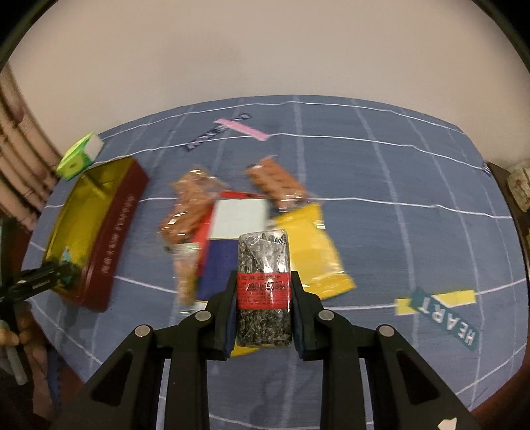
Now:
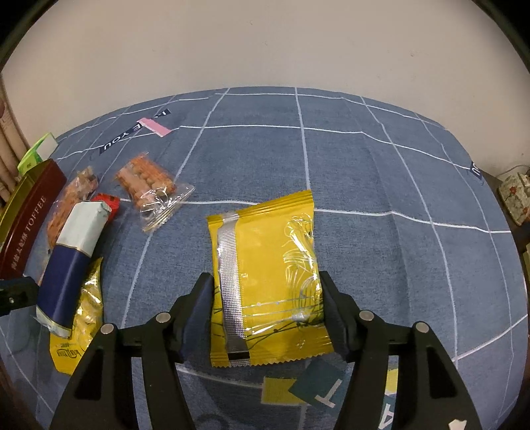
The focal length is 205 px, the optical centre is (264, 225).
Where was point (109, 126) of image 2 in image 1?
[178, 124]
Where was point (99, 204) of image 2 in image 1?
[261, 201]
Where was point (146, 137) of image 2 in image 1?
[243, 139]
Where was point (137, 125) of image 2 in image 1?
[220, 126]
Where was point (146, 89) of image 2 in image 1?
[210, 90]
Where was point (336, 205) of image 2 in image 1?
[408, 201]
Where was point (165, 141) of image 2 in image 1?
[271, 145]
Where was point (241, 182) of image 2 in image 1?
[351, 184]
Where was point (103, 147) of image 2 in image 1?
[186, 146]
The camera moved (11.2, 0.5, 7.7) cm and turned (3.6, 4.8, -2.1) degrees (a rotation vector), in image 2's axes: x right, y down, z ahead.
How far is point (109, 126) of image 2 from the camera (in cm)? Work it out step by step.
Same point in image 1: (178, 124)
Lens distortion: too large to triangulate
Depth by eye ≈ 29.8 cm
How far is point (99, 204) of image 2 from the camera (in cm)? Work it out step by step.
Same point in image 1: (261, 201)
Lens distortion: too large to triangulate
Depth by eye ≈ 12.5 cm
